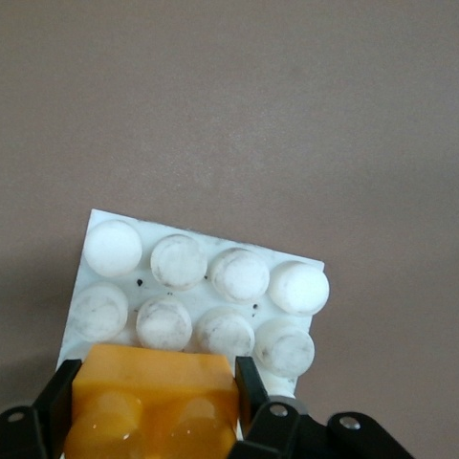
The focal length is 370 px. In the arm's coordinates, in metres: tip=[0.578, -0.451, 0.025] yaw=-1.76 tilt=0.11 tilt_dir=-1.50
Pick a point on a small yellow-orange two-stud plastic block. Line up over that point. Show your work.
Small yellow-orange two-stud plastic block: pixel (153, 402)
Going straight down, the gripper lands at: (159, 373)
Offset right in the picture ~ -0.004 m
Offset up in the picture ~ 0.002 m
Picture right, in the arm's axes = (cos(yaw), sin(yaw)) = (cos(-1.76), sin(-1.76)) = (-0.188, -0.982)
Picture up, in the arm's axes = (-sin(yaw), cos(yaw)) = (0.982, -0.188)
Move = offset right * picture right + offset up * picture up = -0.004 * (-0.188, -0.982) + 0.002 * (0.982, -0.188) = (0.003, 0.004) m
Target = tip + move = (0.578, -0.451) + (0.003, 0.004) = (0.581, -0.447) m
Distance to move = sqrt(0.003**2 + 0.004**2) = 0.005 m
Lined up to begin with (within 0.02 m)? 0.005 < 0.02, so yes
